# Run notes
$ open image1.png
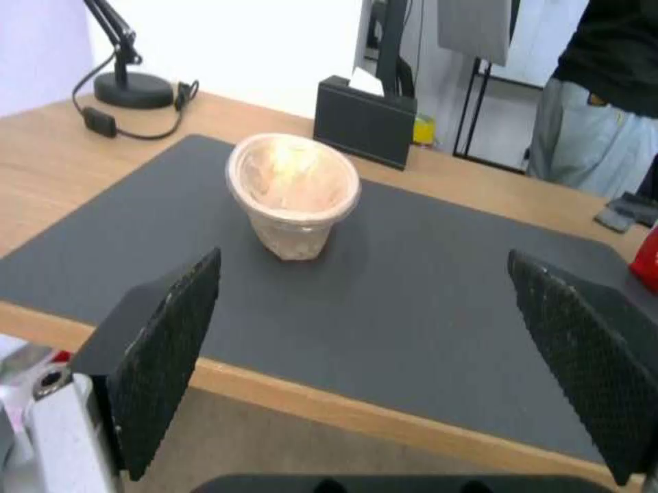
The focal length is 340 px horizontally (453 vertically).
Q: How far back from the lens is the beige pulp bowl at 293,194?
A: 44.0 cm
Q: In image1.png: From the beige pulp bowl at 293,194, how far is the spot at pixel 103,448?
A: 38.3 cm
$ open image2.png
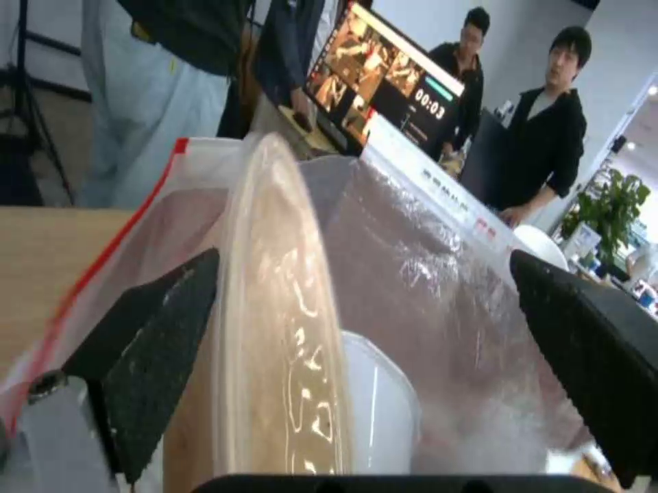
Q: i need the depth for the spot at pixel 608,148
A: 390.5 cm
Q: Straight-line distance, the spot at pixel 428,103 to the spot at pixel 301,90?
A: 57.3 cm
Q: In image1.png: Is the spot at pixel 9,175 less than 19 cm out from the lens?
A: No
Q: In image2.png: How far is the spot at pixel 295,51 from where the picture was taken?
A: 140.6 cm
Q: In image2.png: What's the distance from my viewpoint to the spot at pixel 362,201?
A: 32.2 cm
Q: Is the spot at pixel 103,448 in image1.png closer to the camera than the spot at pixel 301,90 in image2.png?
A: Yes
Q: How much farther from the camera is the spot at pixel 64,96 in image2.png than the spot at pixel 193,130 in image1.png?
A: 139.1 cm
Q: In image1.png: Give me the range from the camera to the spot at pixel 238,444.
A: 104.9 cm
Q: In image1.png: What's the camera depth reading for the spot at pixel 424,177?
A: 67.4 cm
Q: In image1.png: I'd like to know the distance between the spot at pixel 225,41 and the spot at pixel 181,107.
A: 19.8 cm
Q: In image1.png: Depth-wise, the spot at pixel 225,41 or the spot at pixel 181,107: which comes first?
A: The spot at pixel 181,107
